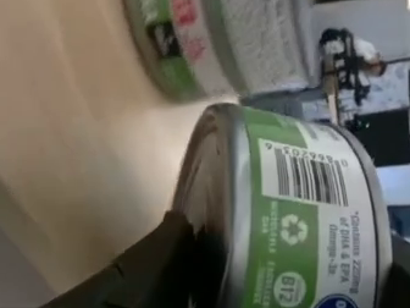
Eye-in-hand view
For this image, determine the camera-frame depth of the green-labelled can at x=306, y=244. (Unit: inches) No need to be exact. Depth: 3 in.
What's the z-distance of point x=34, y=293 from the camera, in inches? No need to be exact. It's roughly 6 in from the lens.
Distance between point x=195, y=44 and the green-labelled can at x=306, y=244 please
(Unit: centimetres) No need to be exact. About 10 cm.
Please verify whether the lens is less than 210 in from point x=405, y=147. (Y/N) Y
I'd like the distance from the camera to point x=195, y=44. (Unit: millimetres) Close to 149 mm.
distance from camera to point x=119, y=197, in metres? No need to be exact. It's about 0.14 m away.
